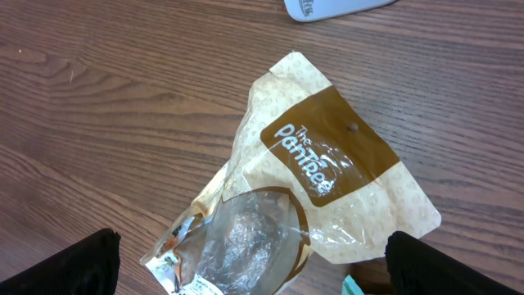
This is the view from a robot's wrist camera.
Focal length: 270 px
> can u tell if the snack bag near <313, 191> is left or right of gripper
right
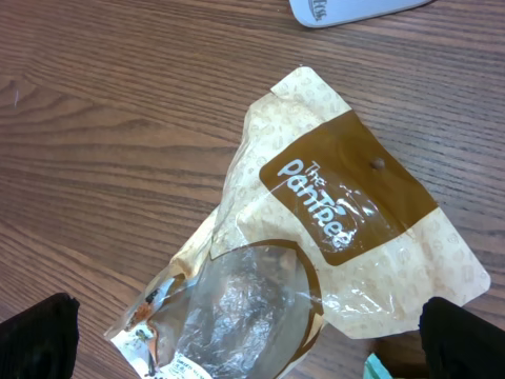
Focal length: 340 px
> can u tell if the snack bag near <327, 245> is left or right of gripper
right
